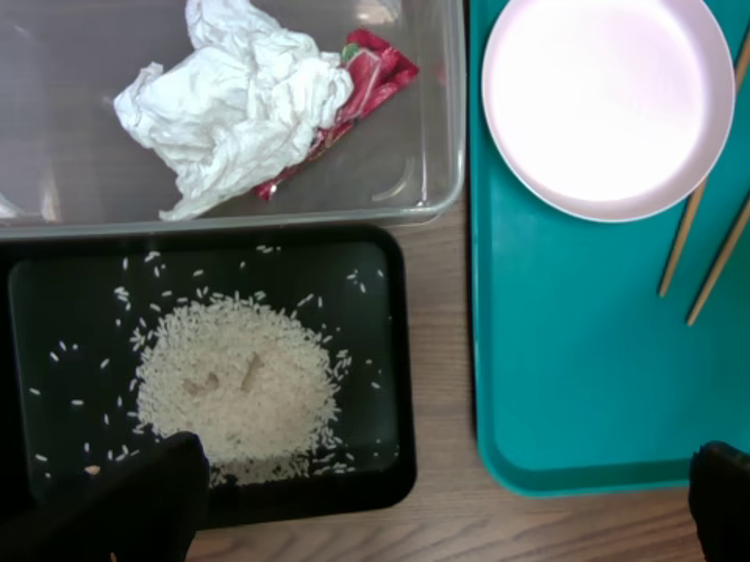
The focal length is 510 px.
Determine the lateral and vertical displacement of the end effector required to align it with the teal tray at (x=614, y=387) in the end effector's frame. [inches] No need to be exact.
Right by 5 in, then down by 7 in
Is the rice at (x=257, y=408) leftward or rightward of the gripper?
Left
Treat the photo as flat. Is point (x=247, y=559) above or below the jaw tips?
Below
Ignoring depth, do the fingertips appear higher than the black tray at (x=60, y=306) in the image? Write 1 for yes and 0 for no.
0
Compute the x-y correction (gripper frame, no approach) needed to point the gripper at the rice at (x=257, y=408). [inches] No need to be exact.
Left by 5 in, then down by 6 in
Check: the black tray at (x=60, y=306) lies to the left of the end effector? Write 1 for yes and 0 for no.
1
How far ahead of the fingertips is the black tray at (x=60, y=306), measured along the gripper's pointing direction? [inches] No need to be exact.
~9 in
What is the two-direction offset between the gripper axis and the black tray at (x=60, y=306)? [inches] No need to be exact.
Left by 10 in, then down by 4 in
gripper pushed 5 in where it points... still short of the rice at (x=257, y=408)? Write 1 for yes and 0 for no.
1
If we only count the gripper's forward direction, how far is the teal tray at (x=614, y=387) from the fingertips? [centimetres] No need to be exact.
~24 cm
